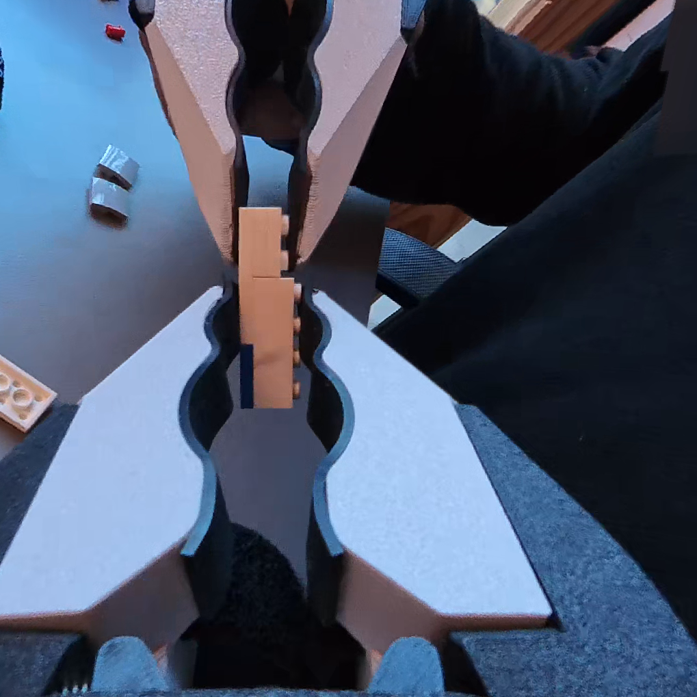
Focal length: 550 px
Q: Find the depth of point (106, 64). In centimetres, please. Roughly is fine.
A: 28 cm
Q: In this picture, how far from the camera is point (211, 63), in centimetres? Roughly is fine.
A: 13 cm
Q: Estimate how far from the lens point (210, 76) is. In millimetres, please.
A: 132 mm
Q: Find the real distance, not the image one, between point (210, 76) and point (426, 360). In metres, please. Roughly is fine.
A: 0.21 m
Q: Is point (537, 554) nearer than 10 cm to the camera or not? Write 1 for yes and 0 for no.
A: 1
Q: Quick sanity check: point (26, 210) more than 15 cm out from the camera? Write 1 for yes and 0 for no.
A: 1
